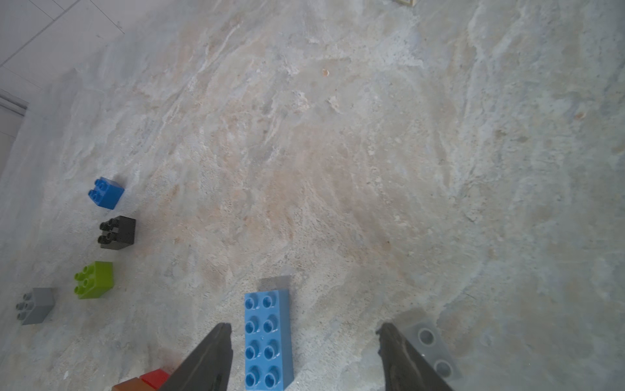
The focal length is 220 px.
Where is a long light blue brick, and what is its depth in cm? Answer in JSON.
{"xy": [267, 338], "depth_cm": 16.7}
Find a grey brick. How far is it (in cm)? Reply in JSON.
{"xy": [432, 349], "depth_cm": 13.1}
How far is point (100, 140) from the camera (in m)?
0.392
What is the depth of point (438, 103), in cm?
18.7
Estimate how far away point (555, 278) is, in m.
0.132
